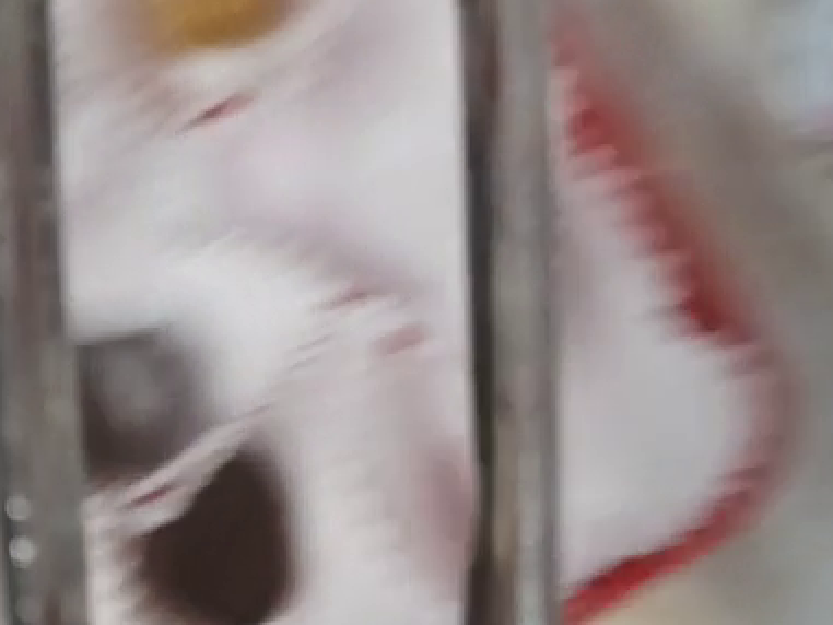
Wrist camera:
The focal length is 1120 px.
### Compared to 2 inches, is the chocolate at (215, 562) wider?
no

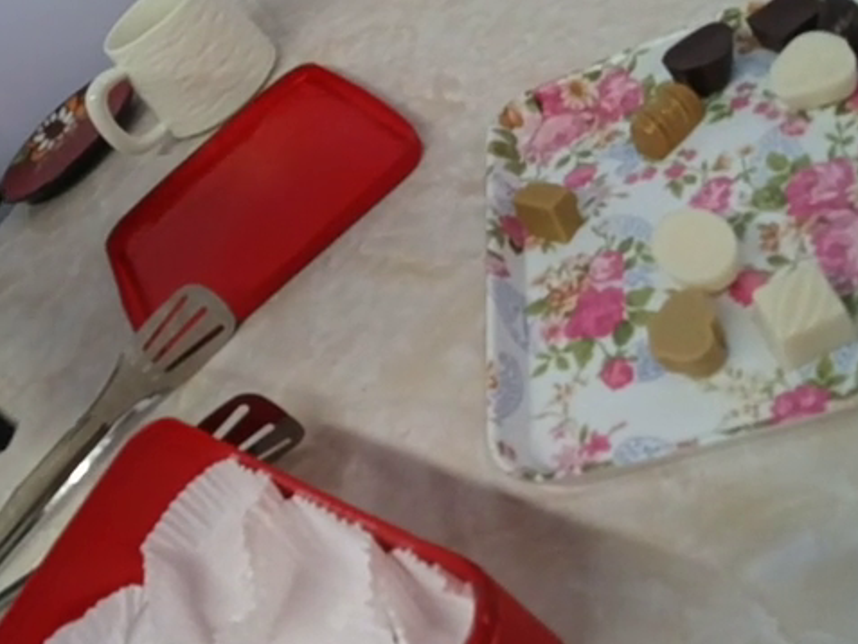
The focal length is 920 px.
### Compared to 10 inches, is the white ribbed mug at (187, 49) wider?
no

